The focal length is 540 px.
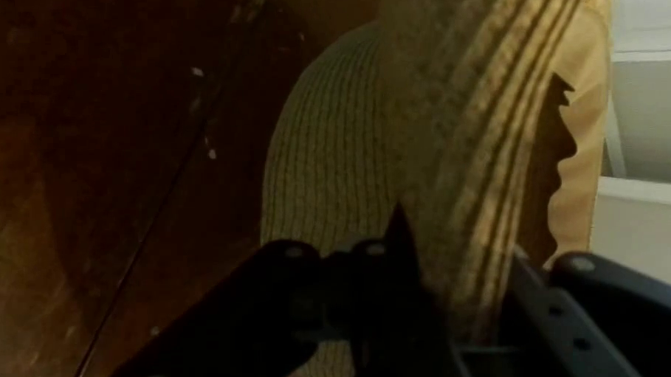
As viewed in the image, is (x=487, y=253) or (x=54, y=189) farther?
(x=54, y=189)

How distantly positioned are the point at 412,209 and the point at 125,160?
158 millimetres

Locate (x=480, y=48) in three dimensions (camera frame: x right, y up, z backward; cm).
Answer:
(2.5, 2.4, -9.4)

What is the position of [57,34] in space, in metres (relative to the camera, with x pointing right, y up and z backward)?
(-0.106, 0.059, -0.201)

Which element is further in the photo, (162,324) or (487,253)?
(162,324)

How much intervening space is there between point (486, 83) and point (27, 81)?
174mm

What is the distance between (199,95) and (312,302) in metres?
0.168

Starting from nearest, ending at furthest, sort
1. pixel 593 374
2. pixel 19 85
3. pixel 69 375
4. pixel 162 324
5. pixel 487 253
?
pixel 593 374
pixel 487 253
pixel 19 85
pixel 69 375
pixel 162 324

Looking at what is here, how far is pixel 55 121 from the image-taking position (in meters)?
0.205

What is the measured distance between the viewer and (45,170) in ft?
0.671

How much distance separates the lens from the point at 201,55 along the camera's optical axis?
0.250 metres

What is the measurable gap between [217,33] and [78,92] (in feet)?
0.242

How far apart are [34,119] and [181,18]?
79mm

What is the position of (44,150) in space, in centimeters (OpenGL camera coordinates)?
(-11.1, 1.5, -20.3)

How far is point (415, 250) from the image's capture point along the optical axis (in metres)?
0.118

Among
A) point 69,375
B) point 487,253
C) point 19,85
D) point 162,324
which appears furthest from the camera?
point 162,324

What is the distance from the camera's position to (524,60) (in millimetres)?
94

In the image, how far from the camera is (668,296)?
113 mm

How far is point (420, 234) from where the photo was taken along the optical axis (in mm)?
112

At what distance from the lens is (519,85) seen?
0.314 ft

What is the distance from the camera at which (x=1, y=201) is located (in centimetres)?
19.4

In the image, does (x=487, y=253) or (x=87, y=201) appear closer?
(x=487, y=253)

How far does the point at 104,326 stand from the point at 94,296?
0.050 ft
